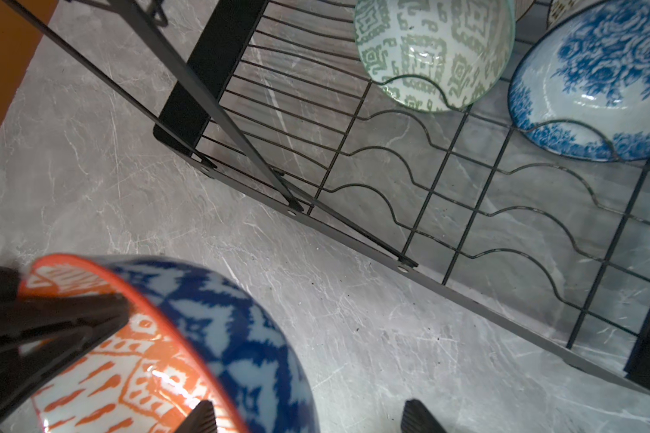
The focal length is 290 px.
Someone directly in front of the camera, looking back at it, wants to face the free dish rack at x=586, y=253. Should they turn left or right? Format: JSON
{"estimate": "left"}

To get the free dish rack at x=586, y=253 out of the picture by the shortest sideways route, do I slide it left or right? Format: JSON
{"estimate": "right"}

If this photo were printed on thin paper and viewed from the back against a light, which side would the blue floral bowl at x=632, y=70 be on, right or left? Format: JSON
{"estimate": "left"}

